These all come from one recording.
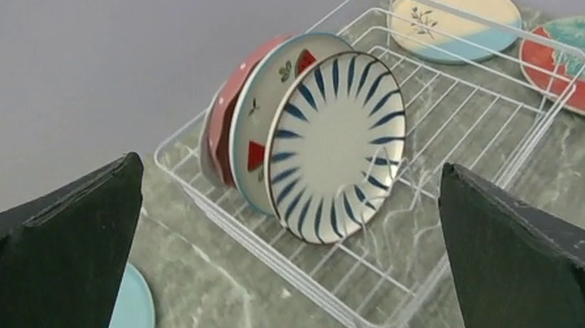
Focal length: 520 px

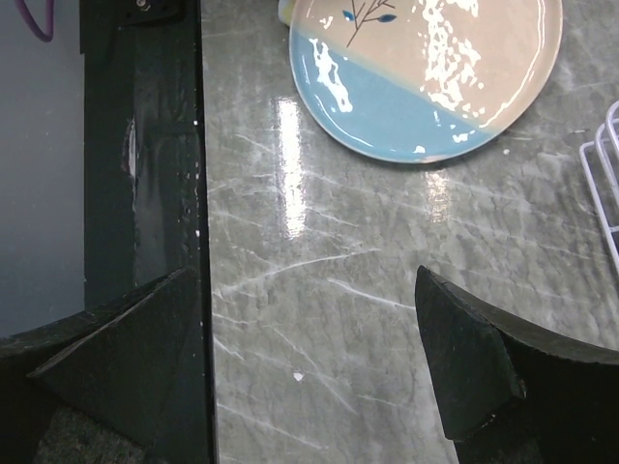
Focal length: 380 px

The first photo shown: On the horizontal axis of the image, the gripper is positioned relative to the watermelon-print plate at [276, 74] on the right.
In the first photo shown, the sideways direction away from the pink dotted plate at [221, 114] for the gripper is right.
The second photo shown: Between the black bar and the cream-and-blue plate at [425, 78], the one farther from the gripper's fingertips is the black bar.
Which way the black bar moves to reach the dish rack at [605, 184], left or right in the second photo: right.
